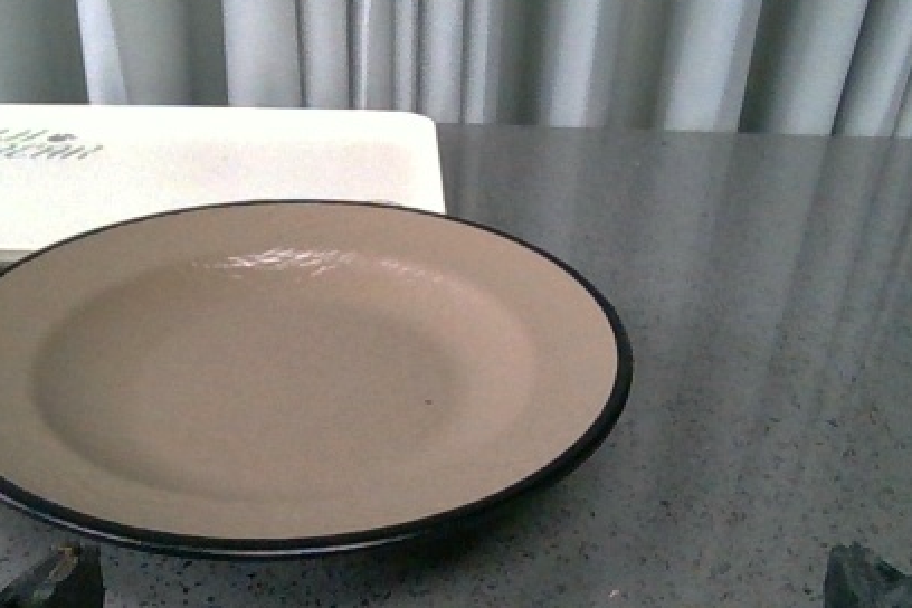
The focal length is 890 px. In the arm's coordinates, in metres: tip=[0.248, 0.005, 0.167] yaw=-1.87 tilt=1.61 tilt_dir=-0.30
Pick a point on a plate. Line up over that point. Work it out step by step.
Plate: pixel (273, 372)
Going straight down, the gripper lands: below the picture
Gap right in the picture ≈ -0.046 m
Gap up in the picture ≈ 0.212 m
Picture right, in the arm's axes = (cos(yaw), sin(yaw)) = (cos(-1.87), sin(-1.87)) = (-0.295, -0.956)
Picture up, in the arm's axes = (-sin(yaw), cos(yaw)) = (0.956, -0.295)
Move = gap right × picture right + gap up × picture up = -0.046 × (-0.295, -0.956) + 0.212 × (0.956, -0.295) = (0.216, -0.019) m
Target = tip + move = (0.248, 0.005) + (0.216, -0.019) = (0.464, -0.014) m
Distance to move = √(0.216² + (-0.019)²) = 0.217 m
Already lined up (within 0.02 m)? 0.217 ≥ 0.02, so no
